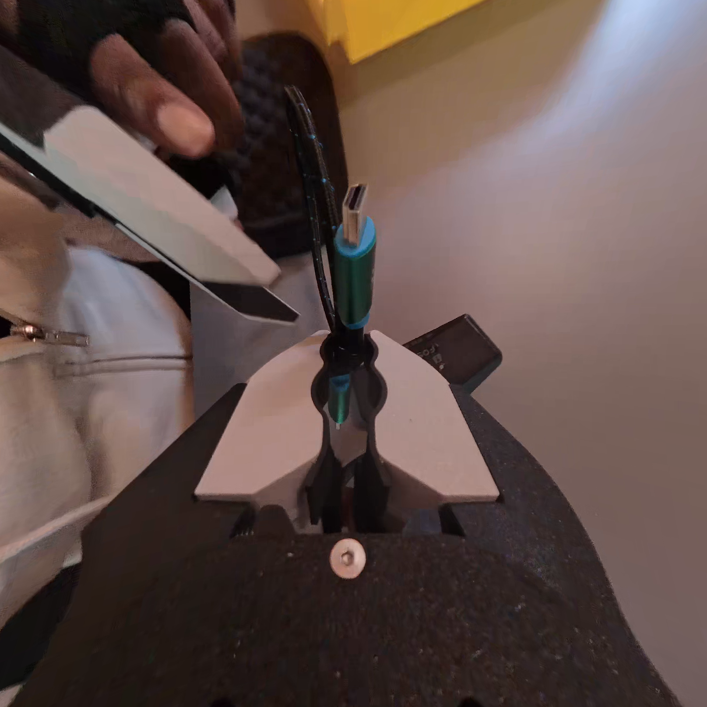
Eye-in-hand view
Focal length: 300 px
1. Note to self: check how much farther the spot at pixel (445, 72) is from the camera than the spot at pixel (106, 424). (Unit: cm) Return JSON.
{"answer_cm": 3.8}
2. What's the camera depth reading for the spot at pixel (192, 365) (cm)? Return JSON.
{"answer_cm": 25.1}
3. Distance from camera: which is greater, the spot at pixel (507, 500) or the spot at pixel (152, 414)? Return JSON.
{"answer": "spot at pixel (152, 414)"}
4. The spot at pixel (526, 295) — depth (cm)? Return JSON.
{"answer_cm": 21.7}
